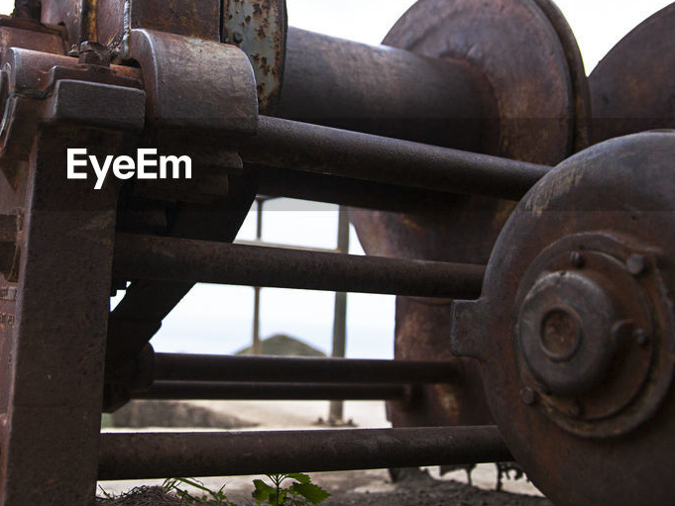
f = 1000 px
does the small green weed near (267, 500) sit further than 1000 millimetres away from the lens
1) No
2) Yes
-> 2
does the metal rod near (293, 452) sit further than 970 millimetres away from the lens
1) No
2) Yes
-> 2
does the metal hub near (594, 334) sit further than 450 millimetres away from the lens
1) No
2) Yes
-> 2
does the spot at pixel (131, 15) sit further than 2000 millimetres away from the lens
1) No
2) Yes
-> 1
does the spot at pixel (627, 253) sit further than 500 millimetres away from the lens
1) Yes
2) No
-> 1
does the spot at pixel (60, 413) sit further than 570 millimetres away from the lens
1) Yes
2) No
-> 1
